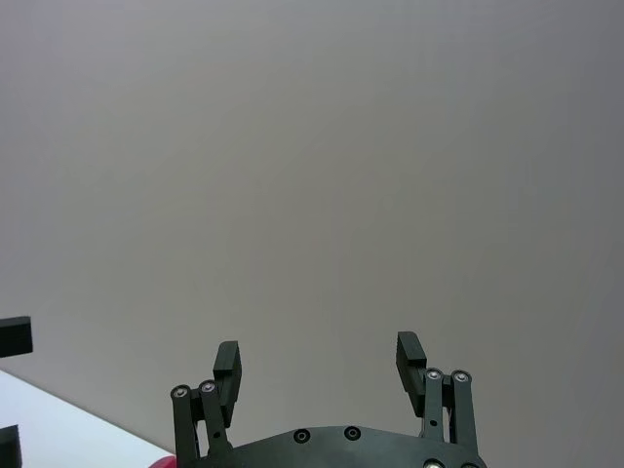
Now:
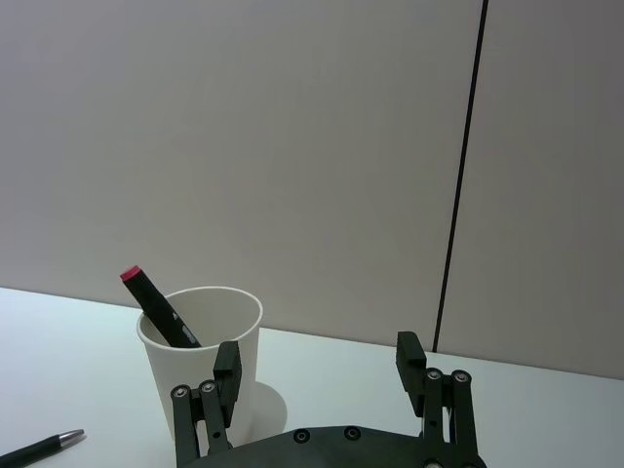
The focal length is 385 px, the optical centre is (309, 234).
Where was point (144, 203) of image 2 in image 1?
[223, 317]
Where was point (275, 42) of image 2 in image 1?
[430, 135]
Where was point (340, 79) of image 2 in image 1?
[525, 187]
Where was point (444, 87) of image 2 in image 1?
out of view
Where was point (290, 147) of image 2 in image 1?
[433, 273]
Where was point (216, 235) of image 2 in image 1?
[307, 377]
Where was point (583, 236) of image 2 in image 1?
out of view
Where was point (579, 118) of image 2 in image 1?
out of view
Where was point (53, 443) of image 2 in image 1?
out of view
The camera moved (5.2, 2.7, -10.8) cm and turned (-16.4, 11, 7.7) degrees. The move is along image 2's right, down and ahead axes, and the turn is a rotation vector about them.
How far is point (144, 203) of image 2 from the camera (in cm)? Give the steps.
In image 1: (223, 317)
Lens distortion: small
Without the rotation = (223, 317) rotated by (16.4, -11, -7.7) degrees = (149, 223)
Shift in y = 223 - 203 = 20 px
Pixels from centre = 223 - 234 = -11 px
Depth = (focal length · move down - pixels from centre · move ahead) / shift = (385 · 2.7 - (-11) · (-10.8)) / 20 = (1039.5 - 118.8) / 20 = 920.7 / 20 = 46.0 cm
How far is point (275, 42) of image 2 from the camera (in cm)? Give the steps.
In image 1: (430, 135)
Lens distortion: small
Without the rotation = (430, 135) rotated by (16.4, -11, -7.7) degrees = (339, -1)
Shift in x = 339 - 275 = 64 px
Pixels from centre = 339 - 309 = 30 px
Depth = (focal length · move right - pixels from centre · move ahead) / shift = (385 · 5.2 - 30 · (-10.8)) / 64 = (2002 - (-324)) / 64 = 2326 / 64 = 36.3 cm
